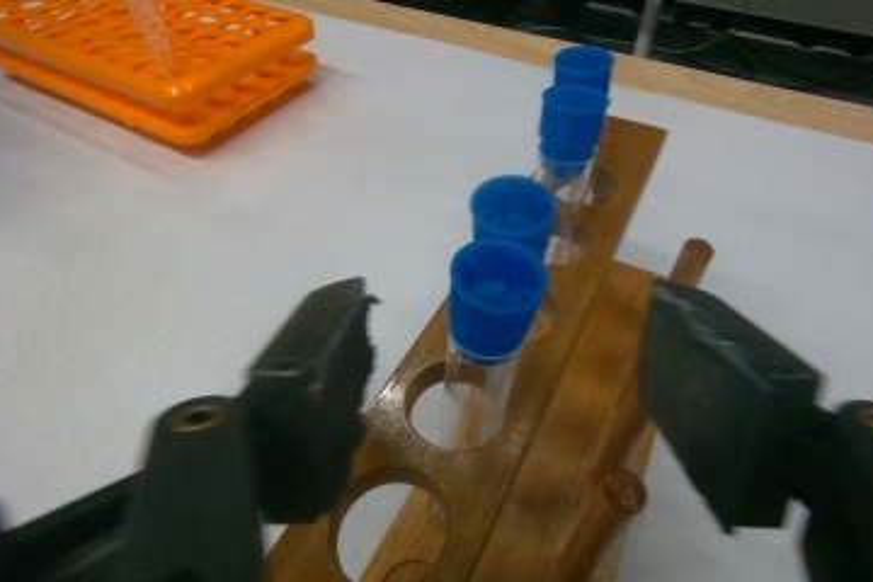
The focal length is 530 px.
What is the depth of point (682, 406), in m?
0.083
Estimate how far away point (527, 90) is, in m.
0.384
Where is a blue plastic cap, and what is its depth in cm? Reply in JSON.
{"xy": [583, 64], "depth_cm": 14.4}
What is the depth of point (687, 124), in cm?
34.9
